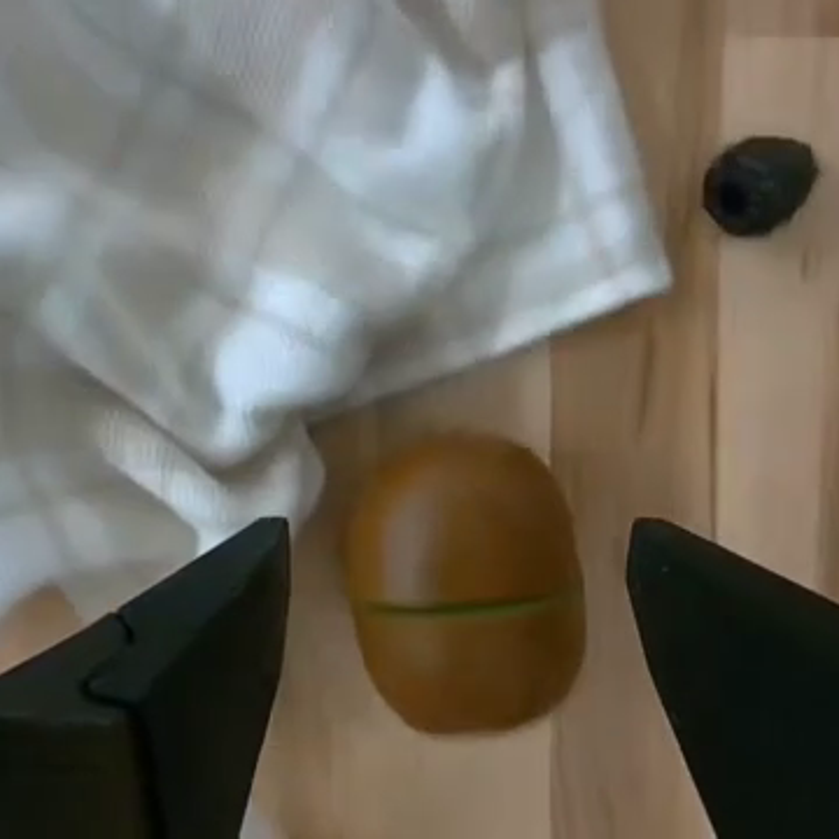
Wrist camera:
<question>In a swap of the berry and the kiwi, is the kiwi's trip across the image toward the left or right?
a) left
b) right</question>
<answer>b</answer>
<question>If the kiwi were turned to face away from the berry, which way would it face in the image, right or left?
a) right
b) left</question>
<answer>b</answer>
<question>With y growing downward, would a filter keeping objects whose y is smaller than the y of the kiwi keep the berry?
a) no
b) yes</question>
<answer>b</answer>
